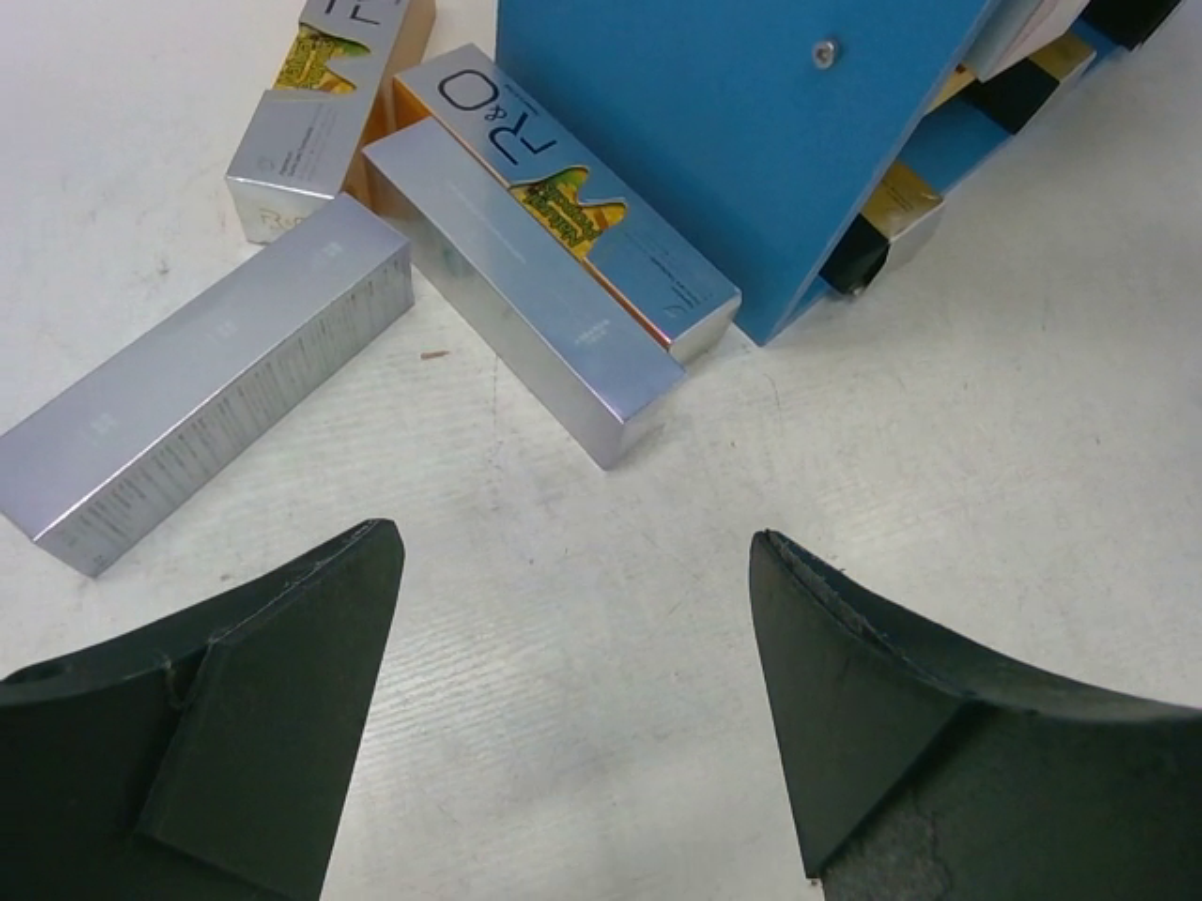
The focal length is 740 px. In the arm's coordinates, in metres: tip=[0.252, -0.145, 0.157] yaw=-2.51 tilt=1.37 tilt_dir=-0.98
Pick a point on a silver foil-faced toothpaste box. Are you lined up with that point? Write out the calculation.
Silver foil-faced toothpaste box: at (102, 464)
Spot straight below the gripper: (519, 680)
Error right in the picture ≈ -0.142 m
Error up in the picture ≈ 0.053 m
Picture right, in the arm's axes = (cos(yaw), sin(yaw)) = (cos(-2.51), sin(-2.51)) = (-0.807, -0.590)
Picture up, in the arm's axes = (-sin(yaw), cos(yaw)) = (0.590, -0.807)
Move = error right × picture right + error up × picture up = -0.142 × (-0.807, -0.590) + 0.053 × (0.590, -0.807) = (0.146, 0.041) m
New position = tip + move = (0.252, -0.145) + (0.146, 0.041) = (0.398, -0.104) m
Length of the move = √(0.146² + 0.041²) = 0.152 m
Lined up (within 0.02 m)? 0.152 ≥ 0.02, so no
